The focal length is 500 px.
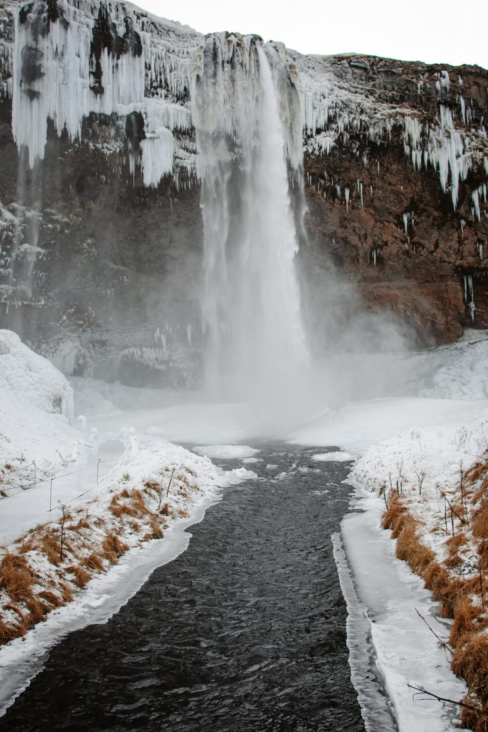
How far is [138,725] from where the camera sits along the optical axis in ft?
14.2

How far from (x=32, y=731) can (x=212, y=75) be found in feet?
107

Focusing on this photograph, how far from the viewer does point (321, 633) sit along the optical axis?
19.0 ft

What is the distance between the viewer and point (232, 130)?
31.5 meters

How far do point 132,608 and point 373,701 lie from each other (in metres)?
3.34

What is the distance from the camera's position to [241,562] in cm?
825

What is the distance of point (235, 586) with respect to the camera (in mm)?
7209

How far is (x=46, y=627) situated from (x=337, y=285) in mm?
34117

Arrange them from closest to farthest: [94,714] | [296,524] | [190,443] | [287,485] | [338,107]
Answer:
[94,714], [296,524], [287,485], [190,443], [338,107]

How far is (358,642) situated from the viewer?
558 cm

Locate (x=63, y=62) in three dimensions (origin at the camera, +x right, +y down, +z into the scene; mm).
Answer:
(-9947, -16741, 27038)

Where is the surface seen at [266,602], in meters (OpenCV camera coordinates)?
(0.30, 3.10, 6.63)

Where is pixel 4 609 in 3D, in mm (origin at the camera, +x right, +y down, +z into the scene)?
(-2865, 2907, 6069)

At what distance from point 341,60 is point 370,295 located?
1583 cm

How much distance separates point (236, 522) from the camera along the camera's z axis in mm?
10842

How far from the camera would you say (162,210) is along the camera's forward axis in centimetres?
3340

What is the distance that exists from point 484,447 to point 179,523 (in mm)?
7641

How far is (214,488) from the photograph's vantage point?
14684mm

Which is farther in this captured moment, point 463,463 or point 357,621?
point 463,463

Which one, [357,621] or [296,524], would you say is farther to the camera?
[296,524]

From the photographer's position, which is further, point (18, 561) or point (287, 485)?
point (287, 485)

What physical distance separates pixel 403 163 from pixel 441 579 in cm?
3179

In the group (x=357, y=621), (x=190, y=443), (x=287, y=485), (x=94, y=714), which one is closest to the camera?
(x=94, y=714)
